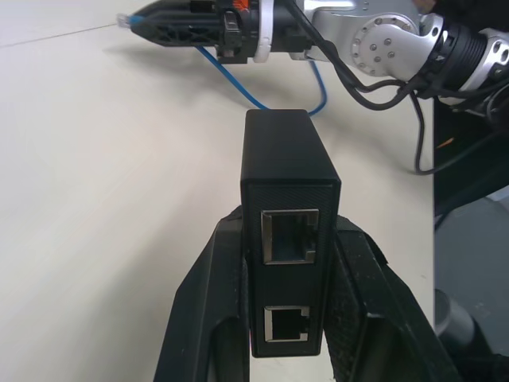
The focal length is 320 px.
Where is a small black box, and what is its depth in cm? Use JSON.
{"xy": [290, 185], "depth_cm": 6.4}
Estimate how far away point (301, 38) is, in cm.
25.6
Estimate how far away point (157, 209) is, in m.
0.200
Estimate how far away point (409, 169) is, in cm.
33.9
